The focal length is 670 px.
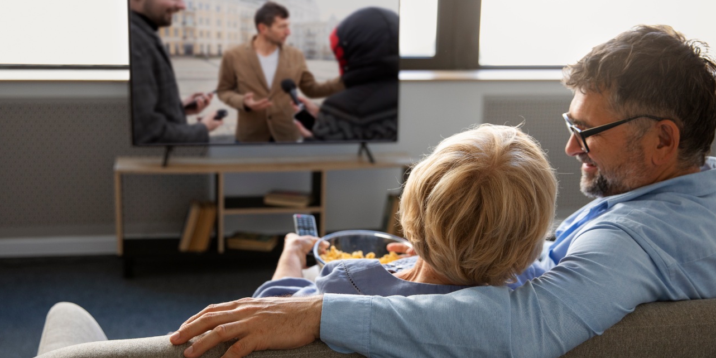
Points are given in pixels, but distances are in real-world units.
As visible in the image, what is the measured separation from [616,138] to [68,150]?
9.32ft

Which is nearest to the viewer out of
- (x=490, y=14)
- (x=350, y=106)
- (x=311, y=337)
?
(x=311, y=337)

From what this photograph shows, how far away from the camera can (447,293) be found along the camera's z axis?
1.09 m

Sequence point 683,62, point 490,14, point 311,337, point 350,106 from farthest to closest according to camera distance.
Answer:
point 490,14, point 350,106, point 683,62, point 311,337

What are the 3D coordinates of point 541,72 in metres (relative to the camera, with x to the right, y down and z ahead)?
(1.13, -0.66, 4.14)

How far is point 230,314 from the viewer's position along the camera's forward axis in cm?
96

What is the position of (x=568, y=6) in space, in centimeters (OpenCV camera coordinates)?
(128, -105, 410)

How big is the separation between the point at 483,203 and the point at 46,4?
10.0 ft

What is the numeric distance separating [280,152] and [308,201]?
408 mm

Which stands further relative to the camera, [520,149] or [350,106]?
[350,106]

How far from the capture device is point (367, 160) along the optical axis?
353 centimetres

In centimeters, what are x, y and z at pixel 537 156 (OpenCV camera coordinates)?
(29, -4, 108)

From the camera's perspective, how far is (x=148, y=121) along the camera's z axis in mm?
3137

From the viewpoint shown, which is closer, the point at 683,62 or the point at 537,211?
the point at 537,211

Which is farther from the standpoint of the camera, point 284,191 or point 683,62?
point 284,191

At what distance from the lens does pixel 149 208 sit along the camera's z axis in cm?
358

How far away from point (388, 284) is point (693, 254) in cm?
56

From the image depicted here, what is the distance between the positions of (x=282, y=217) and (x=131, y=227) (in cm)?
81

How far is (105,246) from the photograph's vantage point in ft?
11.7

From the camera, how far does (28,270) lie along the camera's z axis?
11.0 ft

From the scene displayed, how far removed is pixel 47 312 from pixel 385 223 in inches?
67.9

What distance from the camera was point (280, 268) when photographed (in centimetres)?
154

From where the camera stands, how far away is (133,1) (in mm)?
3034
